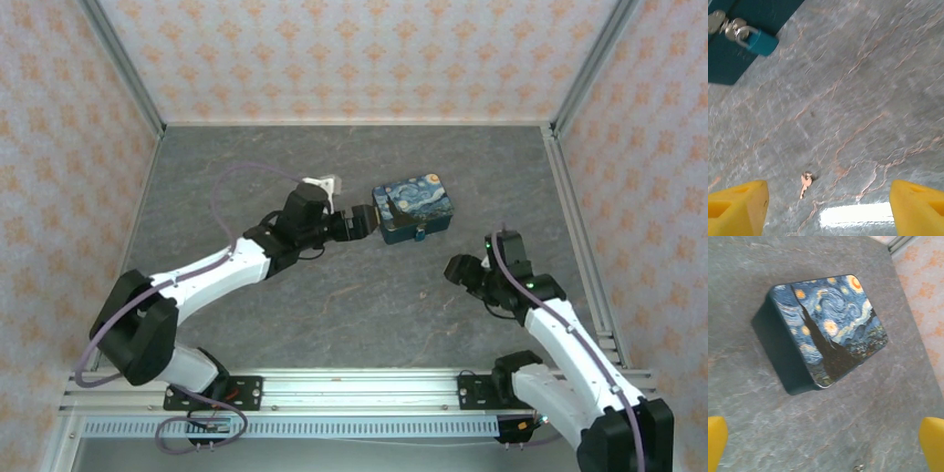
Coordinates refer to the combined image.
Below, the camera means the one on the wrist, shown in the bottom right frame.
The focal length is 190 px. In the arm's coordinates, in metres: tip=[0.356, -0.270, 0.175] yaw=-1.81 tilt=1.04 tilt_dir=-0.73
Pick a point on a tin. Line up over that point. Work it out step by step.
Tin: at (827, 329)
Where the gripper would land: (734, 433)
Error right in the image: about 0.072 m
Error up in the image: about 0.118 m
Image right, in the arm's axes = (cos(yaw), sin(yaw)) = (cos(-1.81), sin(-1.81)) = (-0.237, -0.972)
Image up, in the arm's axes = (-sin(yaw), cos(yaw)) = (0.972, -0.237)
Move = error right * image right + error up * image up = 0.072 * (-0.237, -0.972) + 0.118 * (0.972, -0.237) = (0.098, -0.098) m
New position = tip + move = (0.356, -0.270) + (0.098, -0.098) = (0.454, -0.368) m
Length of the move = sqrt(0.098^2 + (-0.098)^2) = 0.139 m
Already lined up (within 0.02 m)? 0.139 >= 0.02, so no
